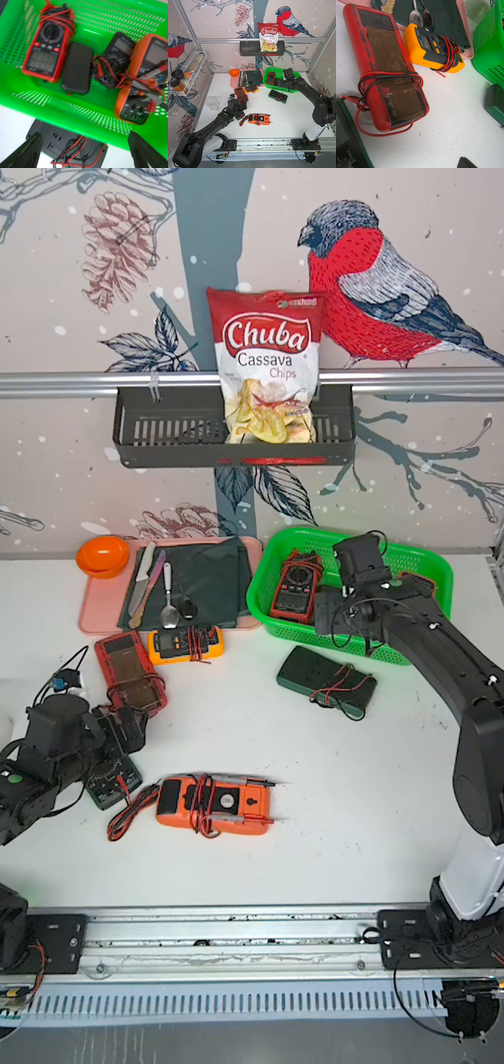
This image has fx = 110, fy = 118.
camera range to the red face-down multimeter @ [388, 69] (mm): 160
side offset from the fingertips to the red face-down multimeter @ [388, 69] (mm): 23 left
wrist image vertical delta from the tool axis to the red face-down multimeter @ [388, 69] (mm): 50 up
